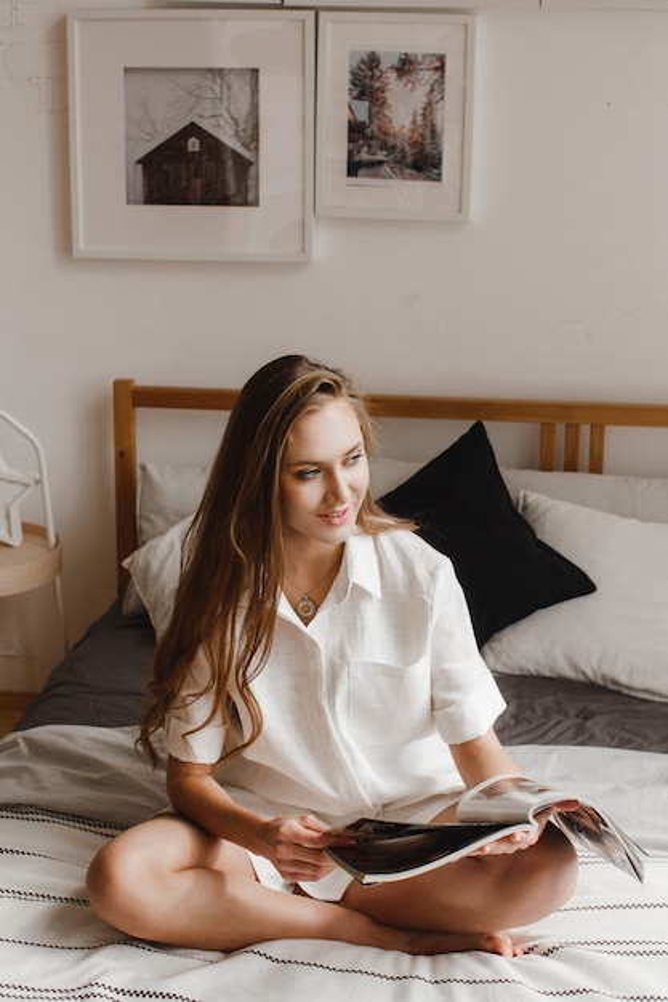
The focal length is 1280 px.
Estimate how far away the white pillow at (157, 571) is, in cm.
243.0
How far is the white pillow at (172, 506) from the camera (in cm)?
266.8
